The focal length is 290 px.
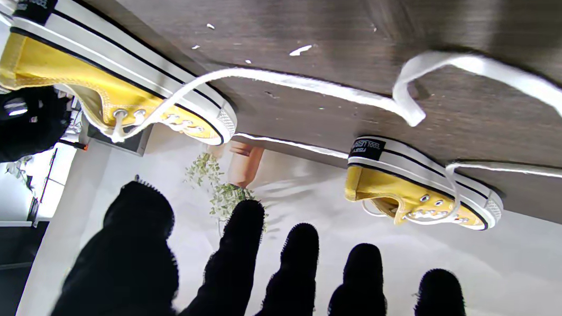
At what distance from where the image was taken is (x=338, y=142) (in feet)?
1.221

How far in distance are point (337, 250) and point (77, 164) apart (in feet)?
2.835

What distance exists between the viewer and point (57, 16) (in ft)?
0.561

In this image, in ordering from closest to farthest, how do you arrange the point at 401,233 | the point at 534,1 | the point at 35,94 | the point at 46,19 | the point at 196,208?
the point at 534,1 < the point at 46,19 < the point at 35,94 < the point at 401,233 < the point at 196,208

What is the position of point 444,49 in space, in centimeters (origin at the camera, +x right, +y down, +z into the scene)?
(6.7, -4.4, 12.2)

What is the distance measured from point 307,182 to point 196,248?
0.327 meters

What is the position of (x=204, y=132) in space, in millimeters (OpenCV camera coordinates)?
(-87, -29, 326)

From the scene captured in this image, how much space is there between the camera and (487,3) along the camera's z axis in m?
0.092

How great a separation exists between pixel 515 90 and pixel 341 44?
81 mm

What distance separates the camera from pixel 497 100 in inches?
5.80

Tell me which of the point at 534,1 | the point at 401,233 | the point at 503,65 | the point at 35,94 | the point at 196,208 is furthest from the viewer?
the point at 196,208

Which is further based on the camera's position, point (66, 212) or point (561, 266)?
point (66, 212)

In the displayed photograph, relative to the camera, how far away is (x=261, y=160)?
655 mm

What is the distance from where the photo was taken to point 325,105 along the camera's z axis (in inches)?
9.53

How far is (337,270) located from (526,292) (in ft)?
0.869

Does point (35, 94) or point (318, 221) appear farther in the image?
point (318, 221)

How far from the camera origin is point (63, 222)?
34.32 inches

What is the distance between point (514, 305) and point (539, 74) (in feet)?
1.340

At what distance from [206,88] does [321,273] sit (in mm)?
403

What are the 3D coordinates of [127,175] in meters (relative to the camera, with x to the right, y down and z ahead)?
(-0.483, 0.054, 0.887)

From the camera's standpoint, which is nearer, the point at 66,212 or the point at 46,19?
the point at 46,19

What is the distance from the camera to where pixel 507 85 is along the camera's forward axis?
5.17 inches

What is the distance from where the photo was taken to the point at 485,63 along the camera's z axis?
11.9cm
